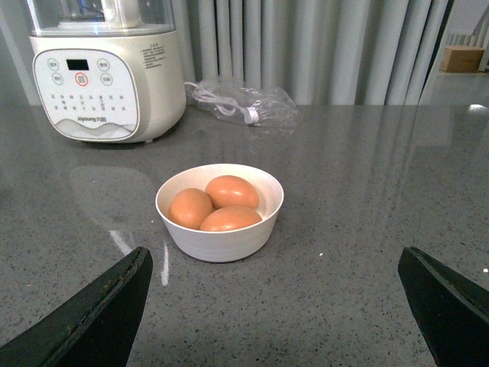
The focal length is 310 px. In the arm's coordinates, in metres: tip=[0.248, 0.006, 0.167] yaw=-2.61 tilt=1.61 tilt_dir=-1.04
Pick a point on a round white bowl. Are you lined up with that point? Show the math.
Round white bowl: pixel (221, 245)
Where the gripper would land if lowered vertically: below the image
Gap right in the image ≈ -0.030 m
Gap up in the image ≈ 0.119 m
Image right, in the arm's axes = (cos(yaw), sin(yaw)) = (cos(-2.61), sin(-2.61)) = (-0.862, -0.507)
Image up, in the arm's axes = (-sin(yaw), cos(yaw)) = (0.507, -0.862)
Move = gap right × image right + gap up × image up = -0.030 × (-0.862, -0.507) + 0.119 × (0.507, -0.862) = (0.086, -0.087) m
Goal = tip + move = (0.248, 0.006) + (0.086, -0.087) = (0.334, -0.081) m
Length of the move = √(0.086² + (-0.087)²) = 0.122 m
Lined up (within 0.02 m)? 0.122 ≥ 0.02, so no
